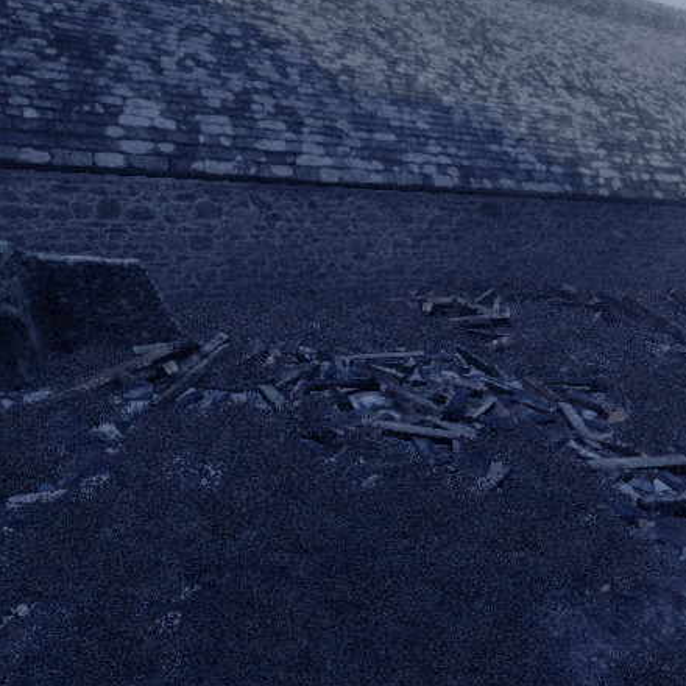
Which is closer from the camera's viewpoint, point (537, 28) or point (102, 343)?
point (102, 343)

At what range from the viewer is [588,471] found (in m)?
5.80

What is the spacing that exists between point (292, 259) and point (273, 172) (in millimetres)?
1798

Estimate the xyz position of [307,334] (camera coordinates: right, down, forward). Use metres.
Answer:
(-0.64, -0.11, 10.05)

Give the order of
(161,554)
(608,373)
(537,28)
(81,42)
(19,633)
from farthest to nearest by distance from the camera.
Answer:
(537,28) → (81,42) → (608,373) → (161,554) → (19,633)

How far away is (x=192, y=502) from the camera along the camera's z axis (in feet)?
16.0

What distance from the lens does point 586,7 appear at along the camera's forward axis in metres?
17.7

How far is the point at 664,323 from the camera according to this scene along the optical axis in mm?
11438

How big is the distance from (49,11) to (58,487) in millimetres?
9986

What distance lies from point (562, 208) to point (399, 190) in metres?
4.67

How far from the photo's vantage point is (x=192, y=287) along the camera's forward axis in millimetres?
11159

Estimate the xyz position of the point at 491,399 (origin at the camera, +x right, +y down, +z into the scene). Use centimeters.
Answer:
(232, 90, 746)

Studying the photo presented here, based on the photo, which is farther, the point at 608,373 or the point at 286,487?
the point at 608,373

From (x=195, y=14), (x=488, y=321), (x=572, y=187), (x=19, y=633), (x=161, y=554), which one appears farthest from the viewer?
(x=572, y=187)

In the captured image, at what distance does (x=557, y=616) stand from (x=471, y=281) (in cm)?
1023

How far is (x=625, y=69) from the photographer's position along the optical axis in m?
16.5

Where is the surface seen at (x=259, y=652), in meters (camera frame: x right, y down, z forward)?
(-0.57, 2.15, 3.31)

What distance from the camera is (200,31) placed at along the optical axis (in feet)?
39.3

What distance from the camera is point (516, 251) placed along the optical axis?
13.2 metres

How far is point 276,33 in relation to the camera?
12572mm

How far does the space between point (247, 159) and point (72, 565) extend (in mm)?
8516

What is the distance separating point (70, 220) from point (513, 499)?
9337 mm

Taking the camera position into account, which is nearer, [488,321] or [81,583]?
[81,583]
